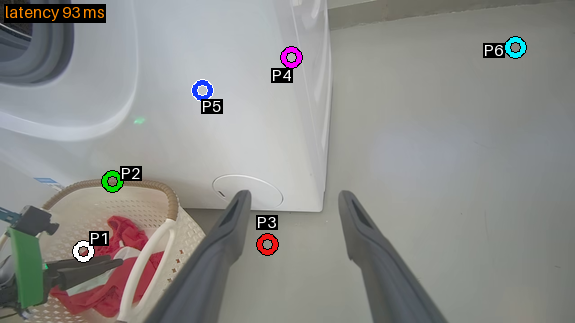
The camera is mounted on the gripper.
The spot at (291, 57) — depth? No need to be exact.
roughly 164mm

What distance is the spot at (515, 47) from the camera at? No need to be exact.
roughly 502mm

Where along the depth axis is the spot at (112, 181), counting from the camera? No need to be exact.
roughly 336mm

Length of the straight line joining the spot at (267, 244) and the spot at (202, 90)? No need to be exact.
roughly 252mm

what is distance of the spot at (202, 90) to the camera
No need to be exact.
roughly 181mm

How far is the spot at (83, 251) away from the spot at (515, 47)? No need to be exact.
roughly 1051mm

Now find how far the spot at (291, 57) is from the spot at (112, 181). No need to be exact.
roughly 346mm

